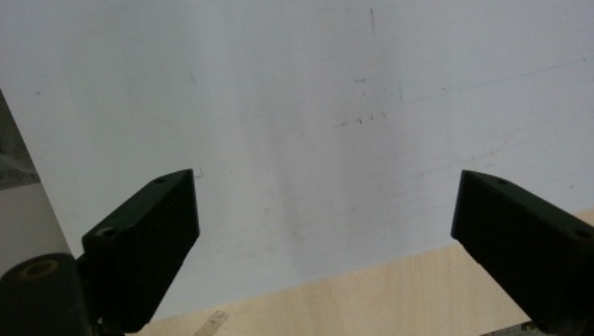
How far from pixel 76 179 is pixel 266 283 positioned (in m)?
0.153

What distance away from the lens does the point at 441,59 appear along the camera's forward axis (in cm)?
21.5

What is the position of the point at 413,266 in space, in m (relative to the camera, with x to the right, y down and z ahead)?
(0.102, 0.085, 0.261)

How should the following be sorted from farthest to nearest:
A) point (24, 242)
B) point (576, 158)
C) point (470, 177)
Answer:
point (576, 158), point (24, 242), point (470, 177)

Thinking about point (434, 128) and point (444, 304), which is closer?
point (434, 128)

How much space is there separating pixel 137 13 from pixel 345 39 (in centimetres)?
13.2

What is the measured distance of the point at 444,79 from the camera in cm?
21.9

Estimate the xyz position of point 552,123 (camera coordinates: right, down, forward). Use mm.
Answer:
(202, -35, 237)

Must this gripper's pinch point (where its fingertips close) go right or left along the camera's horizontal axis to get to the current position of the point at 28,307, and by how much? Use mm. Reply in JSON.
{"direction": "left", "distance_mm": 53}

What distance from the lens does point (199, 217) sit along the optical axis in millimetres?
219

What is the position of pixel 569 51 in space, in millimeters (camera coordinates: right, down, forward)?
(204, -88, 225)

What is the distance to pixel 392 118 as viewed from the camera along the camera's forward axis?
220 mm

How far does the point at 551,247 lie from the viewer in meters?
0.066

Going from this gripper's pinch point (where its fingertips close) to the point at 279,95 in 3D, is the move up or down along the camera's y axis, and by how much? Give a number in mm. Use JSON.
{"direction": "up", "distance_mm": 58}

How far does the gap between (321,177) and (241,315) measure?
0.440 ft

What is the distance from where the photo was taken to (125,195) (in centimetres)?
20.9

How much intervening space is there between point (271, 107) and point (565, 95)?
22.7 centimetres

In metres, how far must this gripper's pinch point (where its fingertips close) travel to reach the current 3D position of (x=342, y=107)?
0.117

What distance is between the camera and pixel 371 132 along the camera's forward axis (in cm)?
22.1

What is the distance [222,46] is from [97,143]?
0.104m

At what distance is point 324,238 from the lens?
0.770ft

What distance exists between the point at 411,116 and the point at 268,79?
0.107 metres

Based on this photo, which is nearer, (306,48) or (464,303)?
(306,48)

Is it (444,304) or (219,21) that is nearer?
(219,21)

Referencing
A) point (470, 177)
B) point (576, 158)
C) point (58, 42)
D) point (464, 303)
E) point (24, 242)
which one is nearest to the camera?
point (470, 177)

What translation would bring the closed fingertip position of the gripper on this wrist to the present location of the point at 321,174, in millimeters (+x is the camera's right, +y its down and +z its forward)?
(10, -4, 111)

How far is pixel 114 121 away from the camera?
0.197 m
